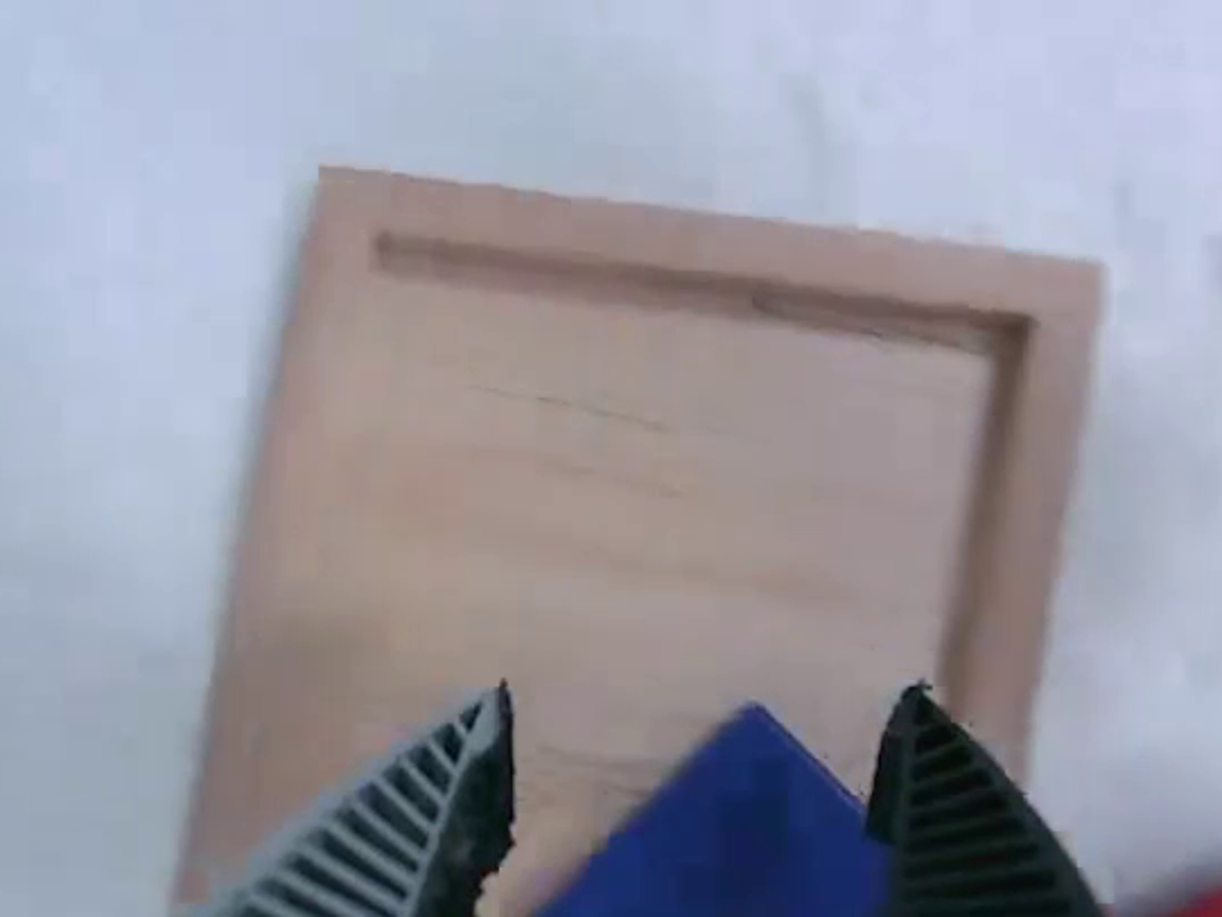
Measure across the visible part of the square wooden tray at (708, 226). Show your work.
True span ≈ 12.4 cm
Opposite edges: (235, 547), (1036, 687)
Span in pixels = √((1036 − 235)² + (687 − 547)²) = 813 px
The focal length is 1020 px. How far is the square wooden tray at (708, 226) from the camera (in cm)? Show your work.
Distance from the camera = focal length × true span / span in pixels = 1020 × 12.4 / 813 = 15.6 cm
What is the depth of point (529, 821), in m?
0.15
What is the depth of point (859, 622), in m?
0.16
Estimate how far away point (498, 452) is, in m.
0.16
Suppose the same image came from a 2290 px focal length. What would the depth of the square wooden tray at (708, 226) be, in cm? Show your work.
Distance from the camera = focal length × true span / span in pixels = 2290 × 12.4 / 813 = 34.9 cm
